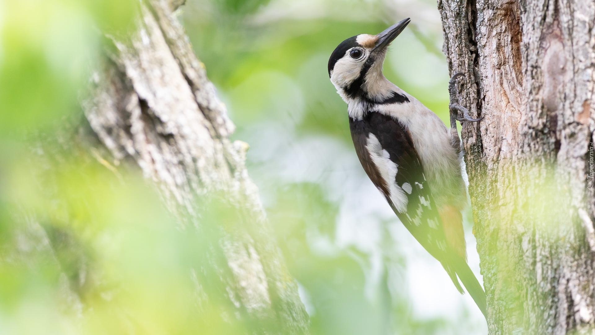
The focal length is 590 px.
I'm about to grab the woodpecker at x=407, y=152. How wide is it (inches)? The woodpecker at x=407, y=152 is approximately 3.3 inches in width.
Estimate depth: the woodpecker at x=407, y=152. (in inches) The woodpecker at x=407, y=152 lies at roughly 15.2 inches from the camera.
